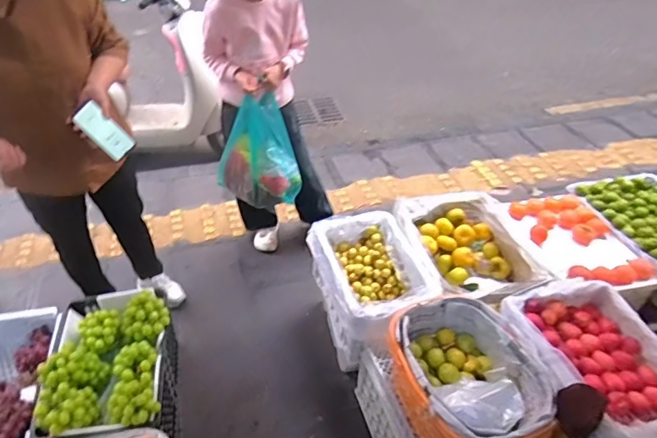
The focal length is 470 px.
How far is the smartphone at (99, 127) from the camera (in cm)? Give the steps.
Edge pixels: (79, 108), (126, 154)
Real span across the line of sight ~ 17.3 cm
Span in pixels = sqrt((126 - 79)**2 + (154 - 108)**2) = 66 px
Depth = focal length * real span / span in pixels = 470 * 17.3 / 66 = 123.2 cm
